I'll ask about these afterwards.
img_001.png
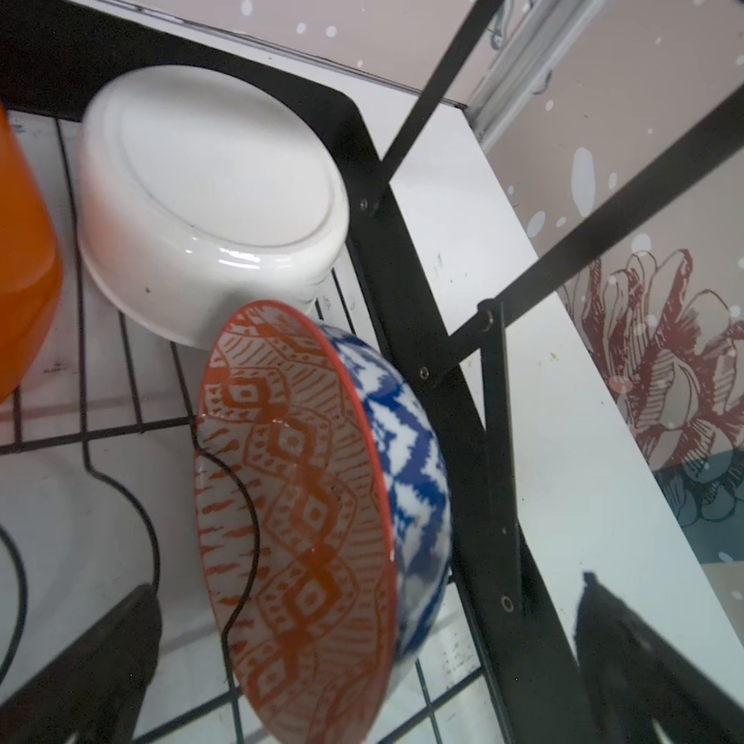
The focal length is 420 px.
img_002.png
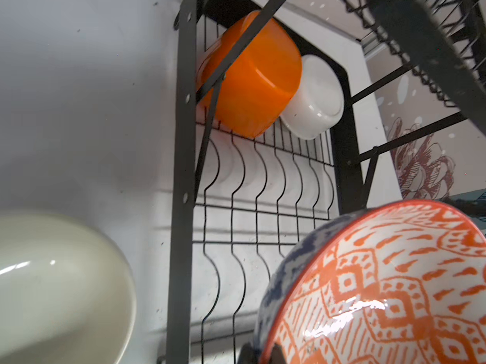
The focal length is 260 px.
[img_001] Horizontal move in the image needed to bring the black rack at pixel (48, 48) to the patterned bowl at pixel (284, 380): right.
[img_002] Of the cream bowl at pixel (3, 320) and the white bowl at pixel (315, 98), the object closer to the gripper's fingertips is the cream bowl.
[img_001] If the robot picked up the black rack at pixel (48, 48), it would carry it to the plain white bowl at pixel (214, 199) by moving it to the right in the frame.
